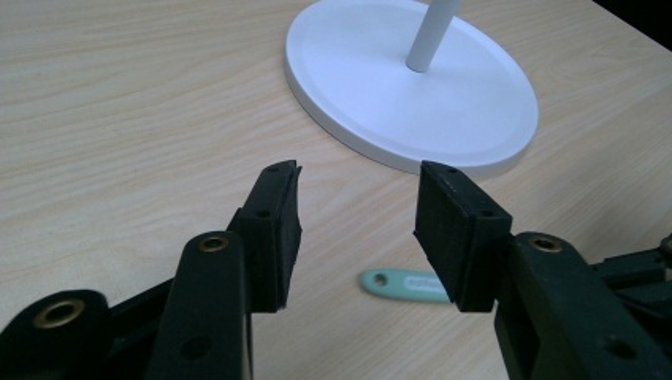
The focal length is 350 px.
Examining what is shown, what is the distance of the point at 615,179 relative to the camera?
0.876 feet

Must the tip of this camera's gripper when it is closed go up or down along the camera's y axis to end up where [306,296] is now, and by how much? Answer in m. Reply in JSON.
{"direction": "down", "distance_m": 0.044}

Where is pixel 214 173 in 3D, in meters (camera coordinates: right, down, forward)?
(-0.069, -0.010, 0.195)

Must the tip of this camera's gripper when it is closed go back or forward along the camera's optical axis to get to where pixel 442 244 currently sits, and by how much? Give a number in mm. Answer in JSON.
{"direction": "back", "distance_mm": 18}

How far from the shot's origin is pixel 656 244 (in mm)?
236

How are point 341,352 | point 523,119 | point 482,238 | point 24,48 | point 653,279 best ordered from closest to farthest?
1. point 482,238
2. point 341,352
3. point 653,279
4. point 24,48
5. point 523,119

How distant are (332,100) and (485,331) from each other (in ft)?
0.54

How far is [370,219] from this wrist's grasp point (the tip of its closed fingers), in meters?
0.09

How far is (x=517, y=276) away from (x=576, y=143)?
0.27 metres

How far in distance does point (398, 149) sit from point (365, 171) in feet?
0.08

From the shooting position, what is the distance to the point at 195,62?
0.24 meters

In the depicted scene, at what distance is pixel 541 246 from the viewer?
74mm

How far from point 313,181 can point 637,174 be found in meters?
0.27

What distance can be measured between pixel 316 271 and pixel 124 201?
0.10 meters

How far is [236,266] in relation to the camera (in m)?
0.07

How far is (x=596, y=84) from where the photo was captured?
34.5cm

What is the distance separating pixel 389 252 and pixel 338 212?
1.41 inches

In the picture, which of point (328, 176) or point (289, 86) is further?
point (289, 86)

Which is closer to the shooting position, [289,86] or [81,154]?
[81,154]

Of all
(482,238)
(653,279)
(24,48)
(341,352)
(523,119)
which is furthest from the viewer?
(523,119)

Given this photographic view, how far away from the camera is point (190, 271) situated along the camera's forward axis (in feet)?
0.22

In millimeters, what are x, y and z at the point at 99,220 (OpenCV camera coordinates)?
(-115, 15, 166)

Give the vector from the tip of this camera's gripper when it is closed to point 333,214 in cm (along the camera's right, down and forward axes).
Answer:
(-1.1, 0.6, 8.2)

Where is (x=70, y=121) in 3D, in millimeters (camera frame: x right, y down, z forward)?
(-151, -40, 194)

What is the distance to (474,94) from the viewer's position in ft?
0.89

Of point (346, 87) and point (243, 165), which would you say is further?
point (346, 87)

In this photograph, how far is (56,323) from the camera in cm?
5.7
